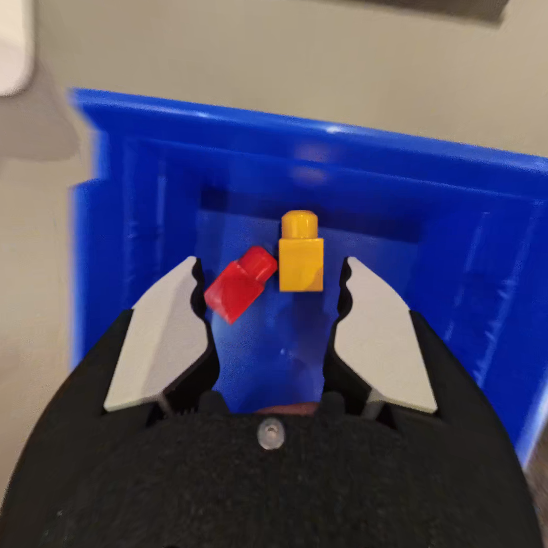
Q: Estimate depth: the surface at (171, 366). Give it in m.
A: 0.067
Q: What depth does the camera see the surface at (276, 13) at? Give it in m.
A: 0.166
Q: Give the depth of the surface at (311, 452) relative to the camera. Give it in m.
A: 0.046
Q: Can you measure the surface at (50, 369) to the surface at (171, 366)? Give it in m.
A: 0.249
Q: Between the surface at (50, 369) and the surface at (11, 89), which is at greater depth?
A: surface at (50, 369)
Q: Please report the distance between the lens and the surface at (172, 529). Give it in m.
A: 0.038
